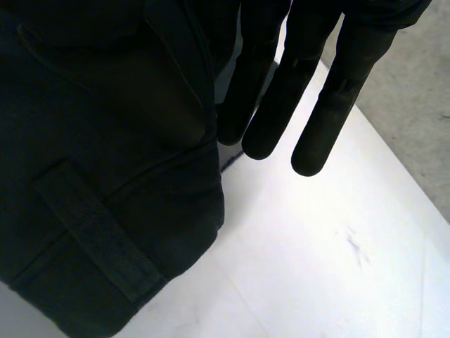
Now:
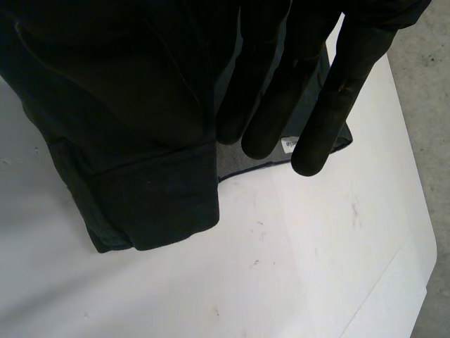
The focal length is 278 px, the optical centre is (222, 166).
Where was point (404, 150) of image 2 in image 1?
[377, 145]
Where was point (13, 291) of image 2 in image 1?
out of view
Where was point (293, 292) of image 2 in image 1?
out of view
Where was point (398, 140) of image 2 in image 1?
[366, 137]
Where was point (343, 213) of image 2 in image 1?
[341, 257]
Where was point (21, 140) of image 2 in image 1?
out of view
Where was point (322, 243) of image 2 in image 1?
[330, 320]
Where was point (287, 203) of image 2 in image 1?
[256, 290]
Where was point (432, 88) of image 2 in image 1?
[376, 74]
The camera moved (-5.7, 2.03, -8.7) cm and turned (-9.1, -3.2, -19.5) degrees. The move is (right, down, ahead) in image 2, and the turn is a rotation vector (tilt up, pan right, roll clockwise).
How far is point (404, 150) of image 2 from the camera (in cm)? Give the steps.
Same point in image 1: (377, 145)
Lens distortion: small
Corrected for the turn = (377, 145) rotated by (9.1, 3.2, 19.5) degrees = (405, 158)
Disparity in y = 158 - 150 = 8 px, too small to triangulate
Estimated depth ~ 60.6 cm
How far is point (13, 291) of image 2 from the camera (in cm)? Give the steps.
Same point in image 1: out of view, so can't triangulate
Estimated depth ~ 13.2 cm
